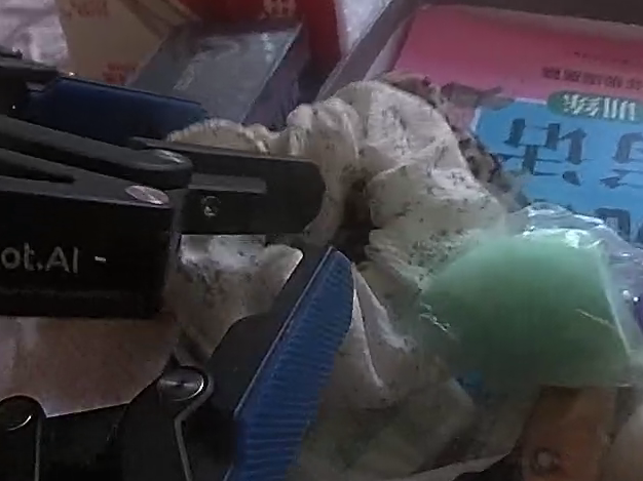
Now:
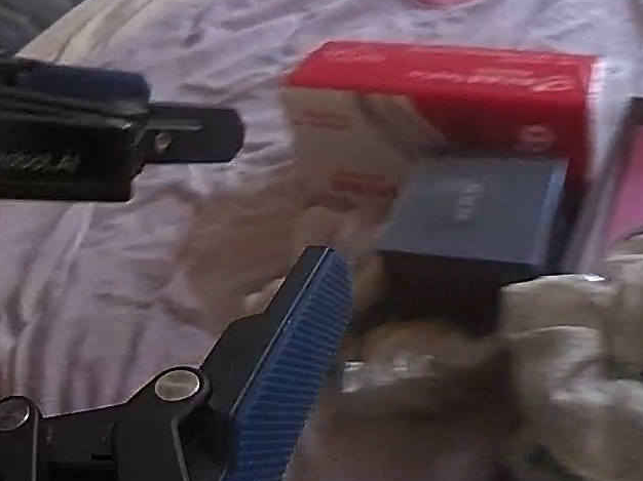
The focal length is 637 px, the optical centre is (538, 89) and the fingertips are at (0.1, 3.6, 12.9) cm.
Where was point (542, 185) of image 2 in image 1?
[272, 49]
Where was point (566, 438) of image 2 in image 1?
[196, 312]
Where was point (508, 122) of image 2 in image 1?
out of view
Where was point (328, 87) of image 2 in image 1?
out of view
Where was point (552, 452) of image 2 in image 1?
[191, 334]
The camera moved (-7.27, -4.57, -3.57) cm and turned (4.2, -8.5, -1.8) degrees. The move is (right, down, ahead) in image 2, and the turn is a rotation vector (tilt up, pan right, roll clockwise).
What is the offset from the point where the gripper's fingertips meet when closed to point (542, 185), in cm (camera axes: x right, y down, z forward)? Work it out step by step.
Match in image 1: (272, 49)
Lens distortion: too large to triangulate
Depth by eye ≈ 29.4 cm
Right of the camera = (x − centre x) × depth / focal length = (542 − 538) × 29.4 / 637 = 0.2 cm
Down from the camera = (y − centre y) × depth / focal length = (185 − 89) × 29.4 / 637 = 4.4 cm
Offset = (right, down, depth) − fingertips = (0.2, 4.4, 29.4) − (0.1, 3.6, 12.9) = (0.1, 0.8, 16.5) cm
Would the fingertips close on that exact spot? no
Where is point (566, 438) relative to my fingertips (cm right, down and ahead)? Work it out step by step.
Match in image 1: (196, 312)
Lens distortion: too large to triangulate
Depth by eye ≈ 17.5 cm
Right of the camera ≈ 0.9 cm
Down from the camera ≈ 10.8 cm
Offset = (right, down, depth) − fingertips = (0.9, 10.8, 17.5) − (0.1, 3.6, 12.9) = (0.8, 7.2, 4.6) cm
Would the fingertips close on that exact spot? no
